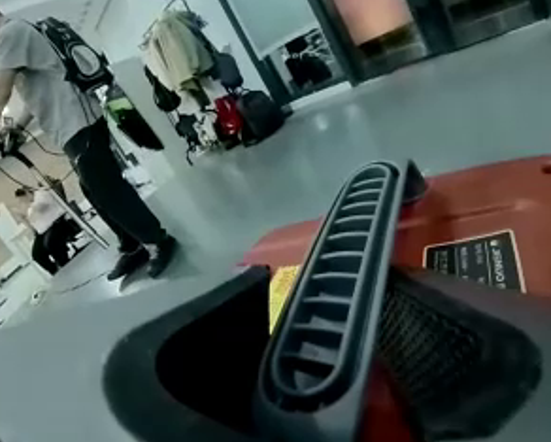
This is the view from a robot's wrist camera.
The point at (455, 116) closer than the point at (348, 65)? Answer yes or no.

Yes

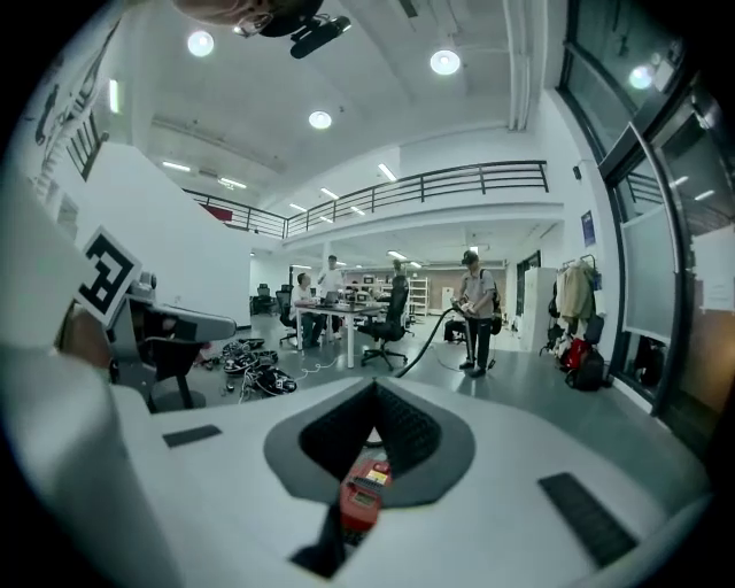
The point at (241, 378) closer than the point at (250, 399)? Answer yes or no.

No

